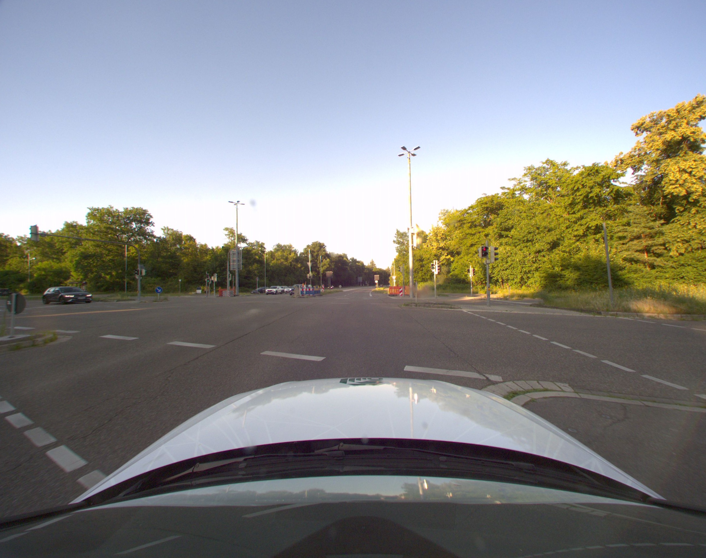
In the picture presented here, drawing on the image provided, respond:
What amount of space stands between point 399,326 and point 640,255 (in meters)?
33.5

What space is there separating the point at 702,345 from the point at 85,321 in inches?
795

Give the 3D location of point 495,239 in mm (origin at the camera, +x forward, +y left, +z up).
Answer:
(36560, -19034, 5122)

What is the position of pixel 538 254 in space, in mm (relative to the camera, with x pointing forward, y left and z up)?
(32578, -22323, 2801)

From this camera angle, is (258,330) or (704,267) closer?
(258,330)

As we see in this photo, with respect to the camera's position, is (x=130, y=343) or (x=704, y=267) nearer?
(x=130, y=343)

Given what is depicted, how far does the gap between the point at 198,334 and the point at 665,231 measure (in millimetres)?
41195

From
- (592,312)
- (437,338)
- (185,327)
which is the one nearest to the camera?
(437,338)

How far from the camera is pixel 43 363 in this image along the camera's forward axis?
17.0 ft

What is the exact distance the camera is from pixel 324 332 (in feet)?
25.3

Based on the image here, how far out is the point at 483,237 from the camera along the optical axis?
122 feet

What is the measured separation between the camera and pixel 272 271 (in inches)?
3131

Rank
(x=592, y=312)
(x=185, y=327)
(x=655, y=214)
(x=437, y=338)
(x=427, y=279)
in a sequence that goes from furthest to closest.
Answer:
(x=427, y=279) → (x=655, y=214) → (x=592, y=312) → (x=185, y=327) → (x=437, y=338)

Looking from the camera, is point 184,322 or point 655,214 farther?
point 655,214

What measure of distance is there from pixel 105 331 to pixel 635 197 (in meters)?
53.3

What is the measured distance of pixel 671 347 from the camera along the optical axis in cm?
544

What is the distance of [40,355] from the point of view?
19.1 ft

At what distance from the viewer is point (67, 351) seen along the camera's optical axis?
611 cm

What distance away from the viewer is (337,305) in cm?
1681

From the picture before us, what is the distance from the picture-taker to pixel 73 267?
6043 centimetres

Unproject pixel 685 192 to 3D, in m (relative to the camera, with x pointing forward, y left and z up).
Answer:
(24.09, -29.86, 7.66)

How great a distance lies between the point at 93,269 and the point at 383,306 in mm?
69993

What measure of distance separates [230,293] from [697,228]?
51.5 m
